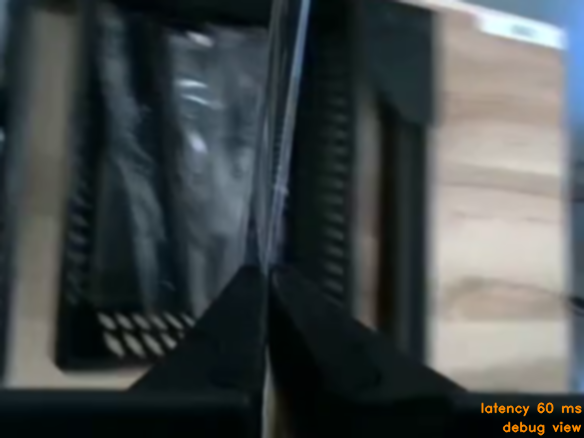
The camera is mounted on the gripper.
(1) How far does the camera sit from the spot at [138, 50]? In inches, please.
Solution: 8.2 inches.
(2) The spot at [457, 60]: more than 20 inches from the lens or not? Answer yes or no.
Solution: No.
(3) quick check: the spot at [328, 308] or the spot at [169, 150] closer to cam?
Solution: The spot at [328, 308].
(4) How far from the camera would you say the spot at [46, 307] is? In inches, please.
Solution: 7.9 inches.
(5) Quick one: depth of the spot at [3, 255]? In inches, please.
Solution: 6.5 inches.
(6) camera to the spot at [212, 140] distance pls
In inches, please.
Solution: 8.7 inches.
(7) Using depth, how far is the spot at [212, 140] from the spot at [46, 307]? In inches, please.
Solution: 3.9 inches.
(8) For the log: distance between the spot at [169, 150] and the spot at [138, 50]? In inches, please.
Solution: 1.8 inches.
